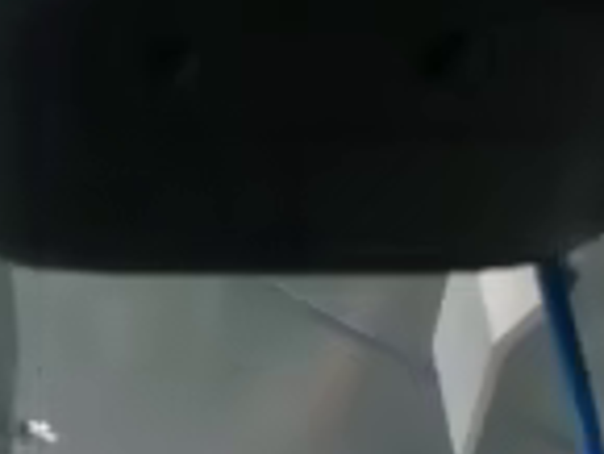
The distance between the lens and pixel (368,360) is 0.296 m.
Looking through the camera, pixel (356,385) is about 0.290 m away.
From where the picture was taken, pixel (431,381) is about 0.298 m away.
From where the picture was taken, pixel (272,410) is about 0.278 m away.
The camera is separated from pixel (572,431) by 0.300 m.
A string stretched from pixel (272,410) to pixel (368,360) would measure 0.029 m.
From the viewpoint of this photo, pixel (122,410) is 0.266 m away.
